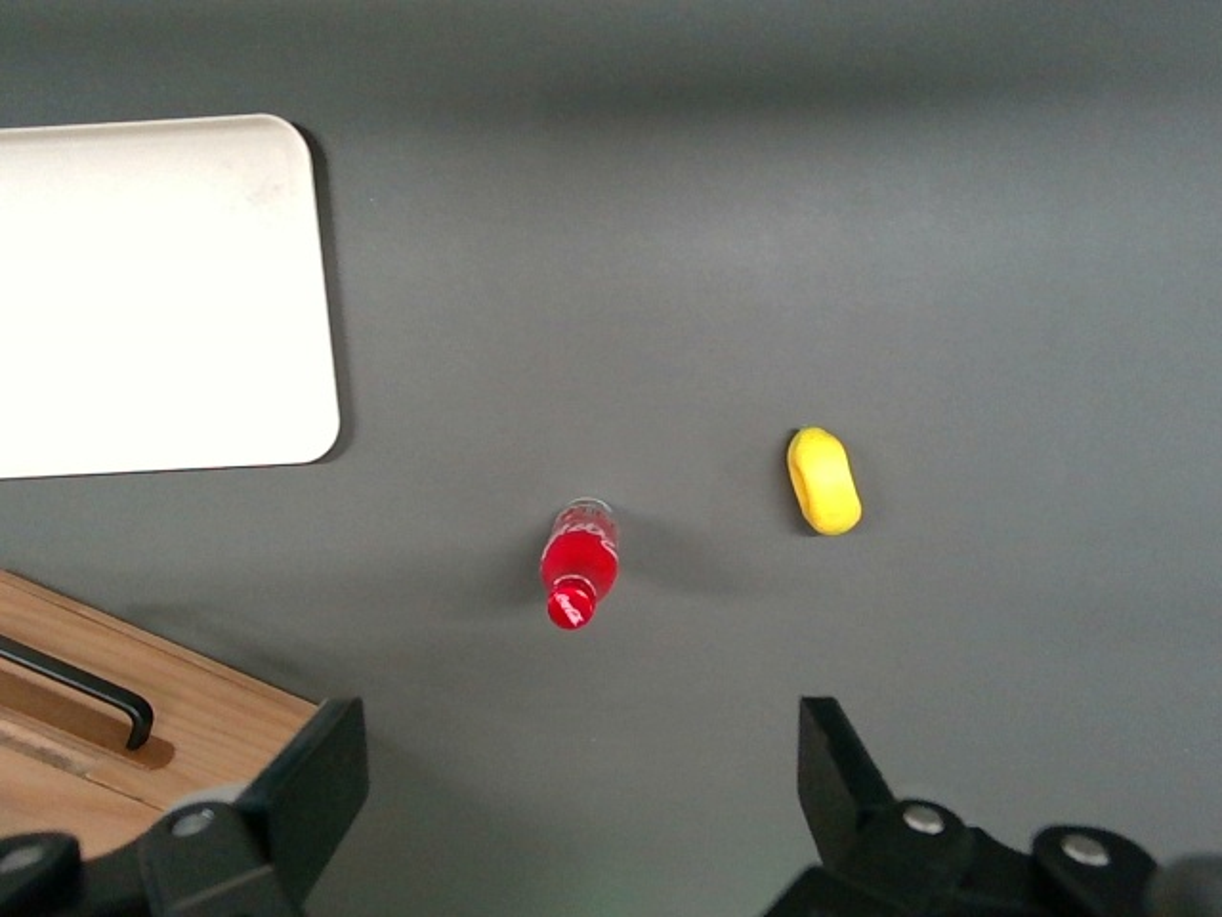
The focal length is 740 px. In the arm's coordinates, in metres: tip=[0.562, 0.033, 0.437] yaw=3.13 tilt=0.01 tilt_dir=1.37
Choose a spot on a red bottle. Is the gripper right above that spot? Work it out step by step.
Red bottle: pixel (579, 564)
Going straight down, the gripper lands at: (611, 450)
Error right in the image ≈ -0.018 m
Error up in the image ≈ -0.051 m
Image right, in the arm's axes = (cos(yaw), sin(yaw)) = (cos(3.13), sin(3.13)) = (-1.000, 0.012)
Image up, in the arm's axes = (-sin(yaw), cos(yaw)) = (-0.012, -1.000)
Move = error right · image right + error up · image up = -0.018 · (-1.000, 0.012) + (-0.051) · (-0.012, -1.000) = (0.019, 0.051) m
Target = tip + move = (0.562, 0.033) + (0.019, 0.051) = (0.581, 0.084) m
Distance to move = √(0.019² + 0.051²) = 0.054 m
Lined up (within 0.02 m)? 0.054 ≥ 0.02, so no
